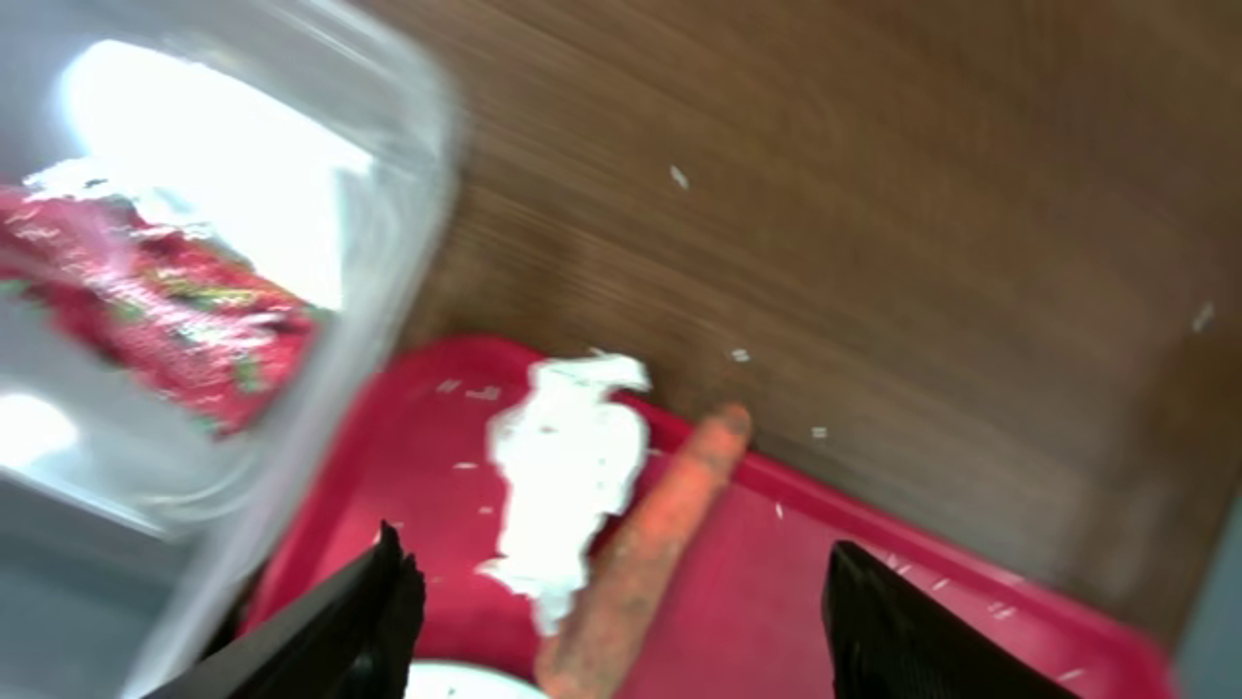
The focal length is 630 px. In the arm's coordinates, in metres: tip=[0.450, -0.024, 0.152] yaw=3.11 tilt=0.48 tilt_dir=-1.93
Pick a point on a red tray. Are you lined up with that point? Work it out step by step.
Red tray: at (734, 641)
Spot straight below the gripper: (557, 446)
Gap right in the picture ≈ 0.080 m
Gap up in the picture ≈ -0.091 m
Picture right, in the arm's axes = (cos(yaw), sin(yaw)) = (cos(3.11), sin(3.11)) = (-1.000, 0.032)
Picture up, in the arm's axes = (-sin(yaw), cos(yaw)) = (-0.032, -1.000)
Move = gap right × picture right + gap up × picture up = 0.080 × (-1.000, 0.032) + (-0.091) × (-0.032, -1.000) = (-0.077, 0.094) m
New position = tip + move = (0.450, -0.024) + (-0.077, 0.094) = (0.373, 0.070) m
Distance to move = √((-0.077)² + 0.094²) = 0.122 m
Lined up (within 0.02 m)? 0.122 ≥ 0.02, so no
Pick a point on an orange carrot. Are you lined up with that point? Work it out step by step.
Orange carrot: at (585, 661)
Spot straight below the gripper: (557, 446)
Gap right in the picture ≈ 0.010 m
Gap up in the picture ≈ -0.078 m
Picture right, in the arm's axes = (cos(yaw), sin(yaw)) = (cos(3.11), sin(3.11)) = (-1.000, 0.032)
Picture up, in the arm's axes = (-sin(yaw), cos(yaw)) = (-0.032, -1.000)
Move = gap right × picture right + gap up × picture up = 0.010 × (-1.000, 0.032) + (-0.078) × (-0.032, -1.000) = (-0.008, 0.078) m
New position = tip + move = (0.450, -0.024) + (-0.008, 0.078) = (0.442, 0.054) m
Distance to move = √((-0.008)² + 0.078²) = 0.078 m
Lined up (within 0.02 m)? 0.078 ≥ 0.02, so no
